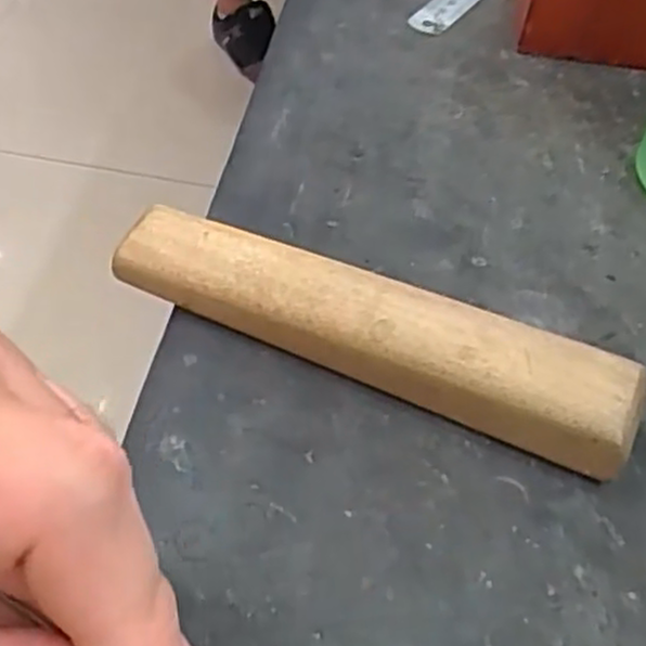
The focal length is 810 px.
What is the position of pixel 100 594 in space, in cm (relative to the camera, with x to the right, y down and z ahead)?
(-3.5, 4.3, 12.6)

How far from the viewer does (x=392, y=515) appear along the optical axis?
0.243m

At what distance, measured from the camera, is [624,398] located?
23.9 centimetres

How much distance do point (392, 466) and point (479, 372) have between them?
0.131 ft

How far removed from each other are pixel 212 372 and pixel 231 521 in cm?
5.5

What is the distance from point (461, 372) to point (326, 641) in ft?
0.284

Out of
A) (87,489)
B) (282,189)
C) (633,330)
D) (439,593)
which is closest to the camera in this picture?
(87,489)

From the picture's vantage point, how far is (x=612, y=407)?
0.778 ft

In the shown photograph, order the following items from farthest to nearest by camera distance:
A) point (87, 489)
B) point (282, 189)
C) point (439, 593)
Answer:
point (282, 189) → point (439, 593) → point (87, 489)

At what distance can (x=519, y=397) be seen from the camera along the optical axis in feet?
0.792

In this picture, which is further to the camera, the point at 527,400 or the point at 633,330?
the point at 633,330

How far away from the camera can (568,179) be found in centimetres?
34.5

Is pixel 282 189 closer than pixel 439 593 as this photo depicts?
No

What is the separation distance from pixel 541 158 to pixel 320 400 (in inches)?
6.39

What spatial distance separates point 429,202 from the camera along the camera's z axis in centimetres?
33.2

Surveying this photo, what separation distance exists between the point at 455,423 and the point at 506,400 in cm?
2.4

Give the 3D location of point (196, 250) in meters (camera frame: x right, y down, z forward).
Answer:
(-0.043, -0.025, 0.274)

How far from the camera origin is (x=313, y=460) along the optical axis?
0.832ft

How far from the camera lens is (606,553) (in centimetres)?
24.1

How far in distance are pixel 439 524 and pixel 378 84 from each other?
22.1 cm

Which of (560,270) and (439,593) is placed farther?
(560,270)

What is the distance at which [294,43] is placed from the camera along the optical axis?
1.307ft

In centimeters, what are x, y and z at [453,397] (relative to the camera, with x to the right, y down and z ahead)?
(4.1, 2.3, 25.3)
